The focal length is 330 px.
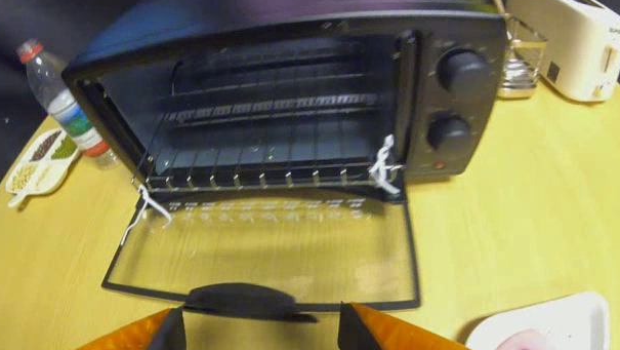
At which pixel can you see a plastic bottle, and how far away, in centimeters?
(62, 100), 30.3 centimeters

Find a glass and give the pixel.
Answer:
(520, 61)

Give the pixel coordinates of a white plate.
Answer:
[564,331]

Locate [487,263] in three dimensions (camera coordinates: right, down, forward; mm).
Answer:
(169, 94, 267)

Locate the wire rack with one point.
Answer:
[261,146]

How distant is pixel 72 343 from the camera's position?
235 mm

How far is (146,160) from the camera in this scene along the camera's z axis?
28.8 cm

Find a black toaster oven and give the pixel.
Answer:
[302, 79]

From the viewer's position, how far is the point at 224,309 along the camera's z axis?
0.879 ft

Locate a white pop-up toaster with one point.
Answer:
(570, 36)

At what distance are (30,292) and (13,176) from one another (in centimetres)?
25.9

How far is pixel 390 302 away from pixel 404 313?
0.056 feet

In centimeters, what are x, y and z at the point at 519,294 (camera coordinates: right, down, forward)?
(20.0, 12.6, 24.1)

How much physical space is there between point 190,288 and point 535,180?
0.393m

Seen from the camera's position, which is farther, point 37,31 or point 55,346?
point 37,31

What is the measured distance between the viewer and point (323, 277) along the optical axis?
28.5 centimetres

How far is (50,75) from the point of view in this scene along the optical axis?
0.921 feet

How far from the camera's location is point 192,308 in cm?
26.9

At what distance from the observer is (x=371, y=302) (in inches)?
10.37

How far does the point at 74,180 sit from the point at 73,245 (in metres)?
0.132

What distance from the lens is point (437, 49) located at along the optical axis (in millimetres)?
194

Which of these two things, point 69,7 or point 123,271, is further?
point 69,7
